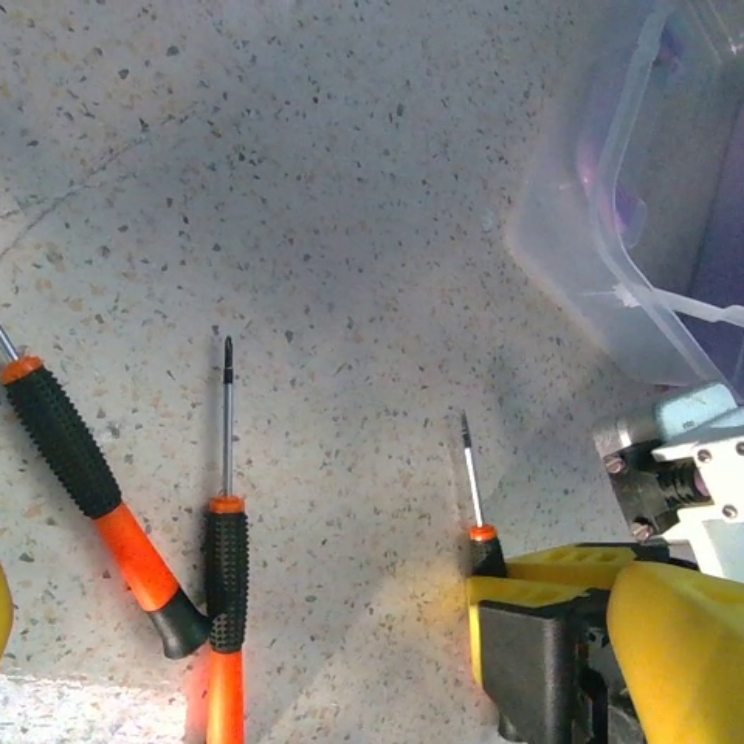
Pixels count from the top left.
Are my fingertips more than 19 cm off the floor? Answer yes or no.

no

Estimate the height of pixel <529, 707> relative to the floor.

approximately 4.8 cm

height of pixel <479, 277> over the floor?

approximately 0.0 cm

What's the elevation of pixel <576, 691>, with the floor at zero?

approximately 6.3 cm

